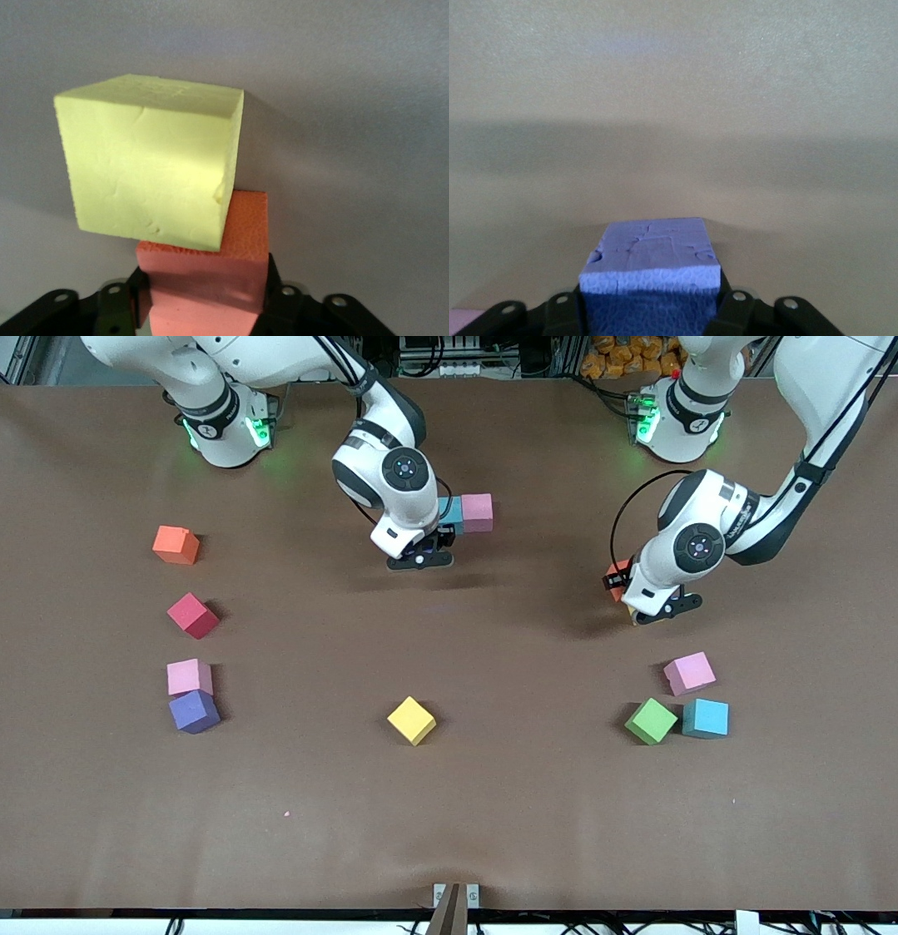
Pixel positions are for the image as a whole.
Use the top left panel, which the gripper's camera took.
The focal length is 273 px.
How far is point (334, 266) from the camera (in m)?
0.182
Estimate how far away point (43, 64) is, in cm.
14.8
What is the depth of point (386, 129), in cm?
14.0
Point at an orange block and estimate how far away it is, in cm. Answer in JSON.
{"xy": [210, 272], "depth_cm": 11.7}
